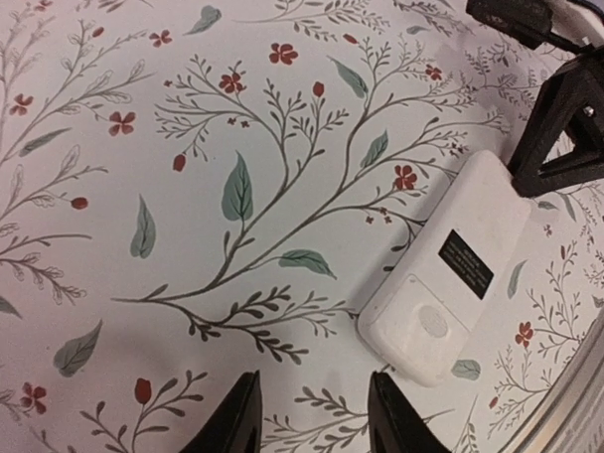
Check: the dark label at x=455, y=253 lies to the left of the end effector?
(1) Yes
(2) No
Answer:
2
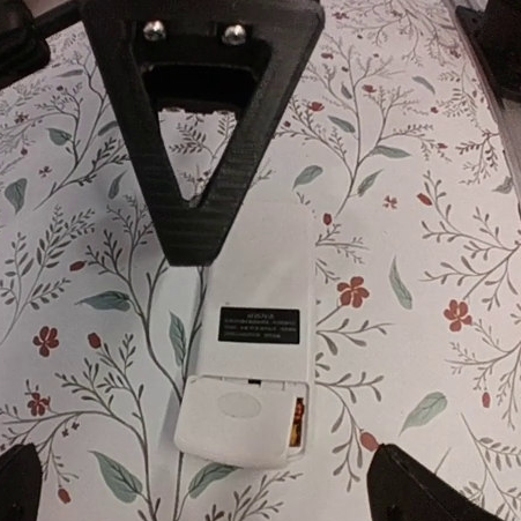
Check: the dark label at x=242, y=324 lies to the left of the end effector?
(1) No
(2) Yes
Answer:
1
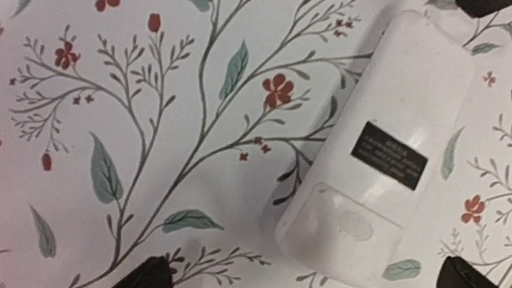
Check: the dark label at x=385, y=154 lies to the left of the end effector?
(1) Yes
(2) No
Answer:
2
